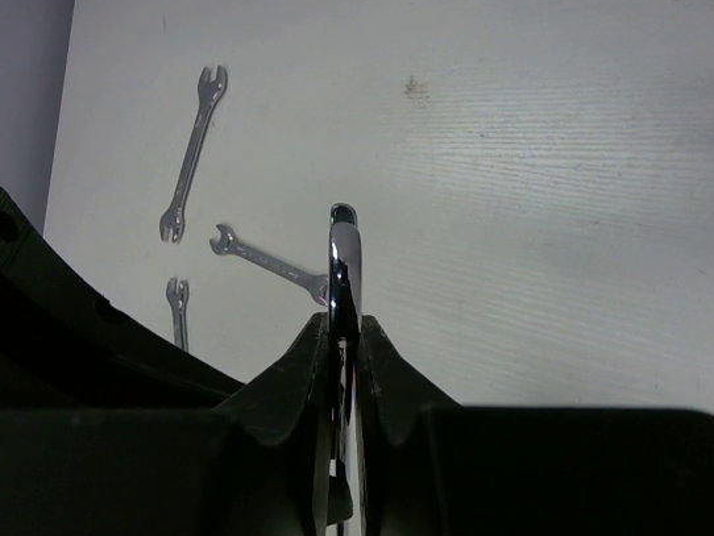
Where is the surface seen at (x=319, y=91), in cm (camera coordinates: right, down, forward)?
(-2.7, -12.5, 36.3)

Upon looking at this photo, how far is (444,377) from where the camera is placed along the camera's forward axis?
302 mm

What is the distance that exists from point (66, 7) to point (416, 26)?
1.689 ft

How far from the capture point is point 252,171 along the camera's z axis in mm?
398

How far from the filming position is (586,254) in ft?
0.852

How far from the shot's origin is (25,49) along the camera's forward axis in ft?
1.917

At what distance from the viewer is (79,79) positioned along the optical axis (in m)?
0.567

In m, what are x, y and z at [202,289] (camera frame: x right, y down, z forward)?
(-0.128, 0.017, 0.428)

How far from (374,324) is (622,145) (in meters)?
0.188

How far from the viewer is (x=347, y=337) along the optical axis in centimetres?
12.6

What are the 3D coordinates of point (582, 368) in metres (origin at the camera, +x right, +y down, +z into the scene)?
(0.111, 0.049, 0.259)

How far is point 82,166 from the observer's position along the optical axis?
0.554m

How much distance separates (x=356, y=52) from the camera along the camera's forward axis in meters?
0.346

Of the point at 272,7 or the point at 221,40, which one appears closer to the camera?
the point at 272,7

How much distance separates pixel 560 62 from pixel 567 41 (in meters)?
0.011

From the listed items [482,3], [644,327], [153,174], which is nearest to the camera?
[644,327]

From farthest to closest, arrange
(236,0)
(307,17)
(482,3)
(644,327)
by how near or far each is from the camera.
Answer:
(236,0) > (307,17) > (482,3) > (644,327)

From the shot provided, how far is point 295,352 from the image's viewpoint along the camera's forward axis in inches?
4.33

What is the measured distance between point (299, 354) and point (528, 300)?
19.6cm

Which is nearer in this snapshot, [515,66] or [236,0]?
[515,66]

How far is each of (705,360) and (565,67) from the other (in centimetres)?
15.6

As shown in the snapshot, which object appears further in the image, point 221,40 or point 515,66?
point 221,40

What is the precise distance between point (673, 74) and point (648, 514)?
0.268 metres
